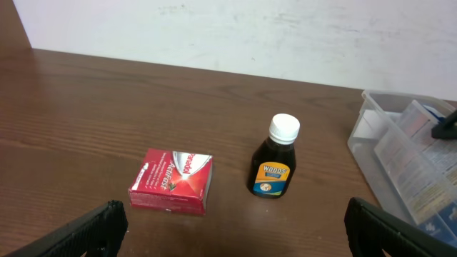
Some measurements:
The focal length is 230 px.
between the container at 427,210 and the bottle, the one farther from the fingertips is the container.
The bottle, when compared with the red box at 170,185 in the photo, sits on the right.
